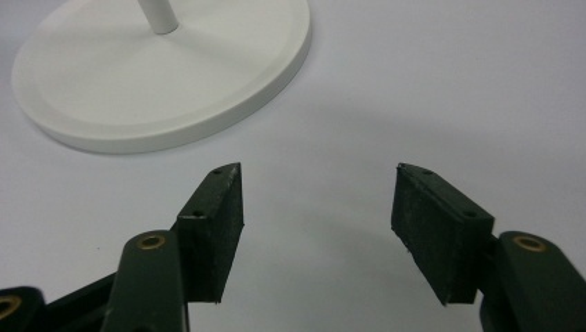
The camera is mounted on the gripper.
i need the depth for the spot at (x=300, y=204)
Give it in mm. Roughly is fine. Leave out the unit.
139
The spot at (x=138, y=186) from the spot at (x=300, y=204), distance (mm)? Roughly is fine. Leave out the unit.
82
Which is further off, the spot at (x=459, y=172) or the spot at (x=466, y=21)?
spot at (x=466, y=21)
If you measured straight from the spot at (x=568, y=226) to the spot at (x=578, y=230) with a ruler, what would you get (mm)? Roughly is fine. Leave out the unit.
3
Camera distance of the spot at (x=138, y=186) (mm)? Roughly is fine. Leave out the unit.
151
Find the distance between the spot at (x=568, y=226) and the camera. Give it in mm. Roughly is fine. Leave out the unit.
124
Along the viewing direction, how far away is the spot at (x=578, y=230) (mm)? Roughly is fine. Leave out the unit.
123
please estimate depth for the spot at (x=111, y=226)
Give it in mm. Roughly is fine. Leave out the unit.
140
